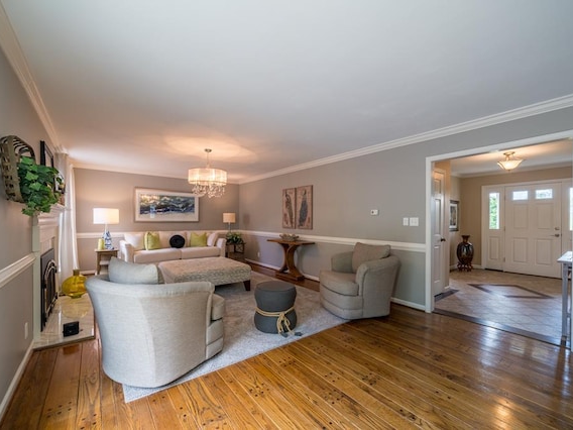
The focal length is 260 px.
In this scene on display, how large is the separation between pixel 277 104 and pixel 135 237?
16.6 ft

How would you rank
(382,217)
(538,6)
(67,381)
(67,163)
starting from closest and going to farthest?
(538,6) < (67,381) < (382,217) < (67,163)

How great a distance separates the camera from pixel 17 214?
7.50 ft

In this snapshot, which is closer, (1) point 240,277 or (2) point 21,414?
(2) point 21,414

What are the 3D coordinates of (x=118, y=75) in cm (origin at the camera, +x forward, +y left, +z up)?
(223, 139, 116)

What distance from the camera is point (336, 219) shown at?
196 inches

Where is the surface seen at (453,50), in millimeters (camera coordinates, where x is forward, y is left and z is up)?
(1829, -1196, 1170)

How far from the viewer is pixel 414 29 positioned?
1.63m

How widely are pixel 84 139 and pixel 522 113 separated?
18.9 ft

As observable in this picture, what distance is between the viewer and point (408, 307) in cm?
384

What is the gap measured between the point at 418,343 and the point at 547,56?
2.73 metres

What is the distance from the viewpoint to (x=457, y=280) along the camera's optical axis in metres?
5.46

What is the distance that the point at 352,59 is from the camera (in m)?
1.95

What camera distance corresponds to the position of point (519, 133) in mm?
2837

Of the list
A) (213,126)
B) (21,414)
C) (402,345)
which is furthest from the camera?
(213,126)

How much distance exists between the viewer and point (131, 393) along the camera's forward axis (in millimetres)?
2023

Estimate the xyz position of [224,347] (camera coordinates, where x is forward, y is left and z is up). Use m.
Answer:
(2.67, 0.62, -1.34)

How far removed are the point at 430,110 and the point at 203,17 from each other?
2.45m

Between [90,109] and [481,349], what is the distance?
483 cm

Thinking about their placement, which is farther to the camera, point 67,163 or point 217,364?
point 67,163

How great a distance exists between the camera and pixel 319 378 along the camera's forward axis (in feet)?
7.13

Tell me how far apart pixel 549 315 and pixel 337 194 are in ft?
11.4

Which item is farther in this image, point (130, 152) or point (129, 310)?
point (130, 152)
